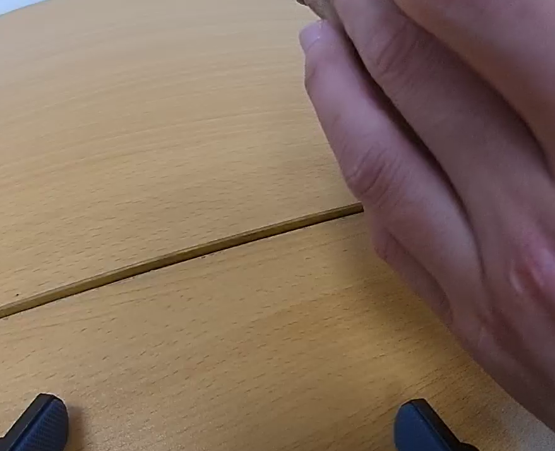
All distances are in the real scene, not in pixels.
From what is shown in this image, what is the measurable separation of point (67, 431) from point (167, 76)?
0.238 m

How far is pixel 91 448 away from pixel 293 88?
23.7 cm

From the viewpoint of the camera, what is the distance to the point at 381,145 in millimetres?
82

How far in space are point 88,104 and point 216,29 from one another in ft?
0.596

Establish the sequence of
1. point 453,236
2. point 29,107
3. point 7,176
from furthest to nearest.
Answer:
point 29,107
point 7,176
point 453,236

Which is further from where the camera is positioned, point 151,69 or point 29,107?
point 151,69

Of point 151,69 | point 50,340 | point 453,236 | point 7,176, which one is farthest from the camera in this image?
point 151,69

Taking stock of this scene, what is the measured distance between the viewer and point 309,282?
14.1 cm

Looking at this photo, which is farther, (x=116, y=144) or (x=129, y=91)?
(x=129, y=91)

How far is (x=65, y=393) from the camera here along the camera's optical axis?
0.100 meters

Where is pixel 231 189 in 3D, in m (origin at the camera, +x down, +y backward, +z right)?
(-0.016, -0.172, -0.020)

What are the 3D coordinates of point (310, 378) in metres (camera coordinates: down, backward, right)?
(0.047, -0.115, 0.011)

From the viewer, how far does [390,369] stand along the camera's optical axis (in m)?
0.119

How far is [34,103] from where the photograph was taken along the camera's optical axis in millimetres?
228

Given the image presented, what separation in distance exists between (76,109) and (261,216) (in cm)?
15.2

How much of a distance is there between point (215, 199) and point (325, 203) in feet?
0.157

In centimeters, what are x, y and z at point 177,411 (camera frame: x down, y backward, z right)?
(5.4, -10.2, -2.9)

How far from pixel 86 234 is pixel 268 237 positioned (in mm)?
75

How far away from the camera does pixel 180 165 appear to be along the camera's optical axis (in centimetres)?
18.1

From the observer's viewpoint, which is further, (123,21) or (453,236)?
(123,21)

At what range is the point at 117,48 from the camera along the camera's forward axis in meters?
0.307

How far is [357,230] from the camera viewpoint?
163 millimetres

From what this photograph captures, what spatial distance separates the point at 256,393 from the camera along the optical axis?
0.109m
